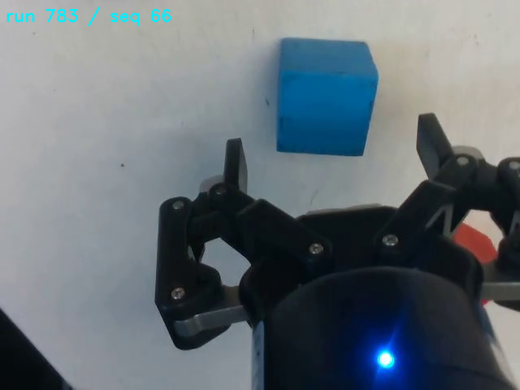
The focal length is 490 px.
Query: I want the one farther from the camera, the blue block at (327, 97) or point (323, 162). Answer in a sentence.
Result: Between point (323, 162) and the blue block at (327, 97), the one that lies farther from the camera is point (323, 162).
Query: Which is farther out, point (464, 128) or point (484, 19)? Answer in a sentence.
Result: In this photo, of point (464, 128) and point (484, 19), the more distant one is point (464, 128).
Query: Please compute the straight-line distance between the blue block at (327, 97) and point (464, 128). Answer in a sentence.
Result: The straight-line distance between the blue block at (327, 97) and point (464, 128) is 11.8 cm.
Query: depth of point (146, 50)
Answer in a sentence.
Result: From the lens, point (146, 50) is about 29.7 cm away.
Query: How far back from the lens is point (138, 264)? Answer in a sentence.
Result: Point (138, 264) lies at roughly 41.0 cm from the camera.
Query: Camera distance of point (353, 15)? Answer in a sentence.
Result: Point (353, 15) appears at a camera distance of 28.1 cm.
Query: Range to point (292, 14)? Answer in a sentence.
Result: Point (292, 14) has a depth from the camera of 28.1 cm.
